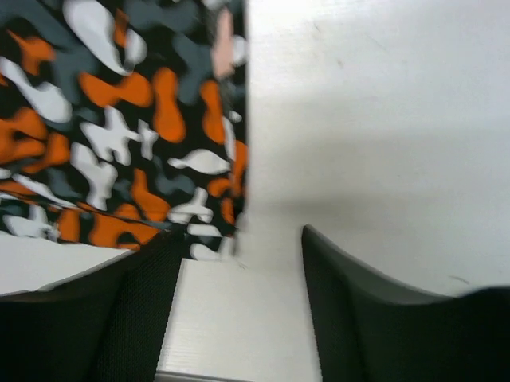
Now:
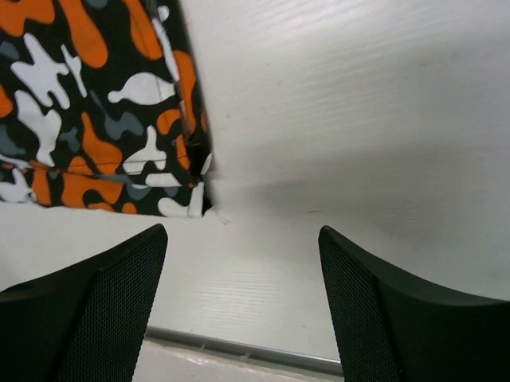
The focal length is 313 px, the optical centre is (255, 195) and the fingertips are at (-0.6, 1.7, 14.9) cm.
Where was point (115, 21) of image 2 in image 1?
[196, 113]
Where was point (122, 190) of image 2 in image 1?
[155, 234]
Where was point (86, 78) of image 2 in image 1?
[156, 146]
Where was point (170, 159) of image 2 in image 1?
[216, 215]
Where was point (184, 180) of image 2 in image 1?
[225, 232]
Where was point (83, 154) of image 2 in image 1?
[134, 203]
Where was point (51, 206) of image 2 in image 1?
[73, 243]
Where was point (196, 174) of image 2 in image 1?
[234, 228]
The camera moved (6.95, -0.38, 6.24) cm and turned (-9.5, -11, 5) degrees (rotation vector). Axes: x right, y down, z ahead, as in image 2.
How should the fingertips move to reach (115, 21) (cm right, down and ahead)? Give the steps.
In image 1: (196, 113)
Lens distortion: small
Without the rotation = (196, 113) rotated by (9.5, 11, -5) degrees = (246, 60)
Parallax in x = 246 - 115 = 131 px
Pixels from centre = 246 - 255 = -9 px
Depth = (focal length · move right - pixels from centre · move ahead) / parallax = (313 · 6.95 - (-9) · 6.24) / 131 = (2175.35 - (-56.16)) / 131 = 2231.51 / 131 = 17.0 cm
Right of the camera ≈ -7.7 cm
Down from the camera ≈ -9.6 cm
From the fingertips = (right, down, depth) - fingertips = (-7.7, -9.6, 17.0) - (-0.6, 1.7, 14.9) = (-7.1, -11.3, 2.1) cm
Between the fingers? no
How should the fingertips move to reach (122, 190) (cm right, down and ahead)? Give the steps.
In image 1: (155, 234)
Lens distortion: small
Without the rotation = (155, 234) rotated by (9.5, 11, -5) degrees = (220, 187)
Parallax in x = 220 - 122 = 98 px
Pixels from centre = 220 - 255 = -35 px
Depth = (focal length · move right - pixels from centre · move ahead) / parallax = (313 · 6.95 - (-35) · 6.24) / 98 = (2175.35 - (-218.4)) / 98 = 2393.75 / 98 = 24.4 cm
Right of the camera = (x - centre x) · depth / focal length = (122 - 255) · 24.4 / 313 = -10.4 cm
Down from the camera = (y - centre y) · depth / focal length = (190 - 195) · 24.4 / 313 = -0.4 cm
From the fingertips = (right, down, depth) - fingertips = (-10.4, -0.4, 24.4) - (-0.6, 1.7, 14.9) = (-9.8, -2.1, 9.5) cm
Between the fingers? no
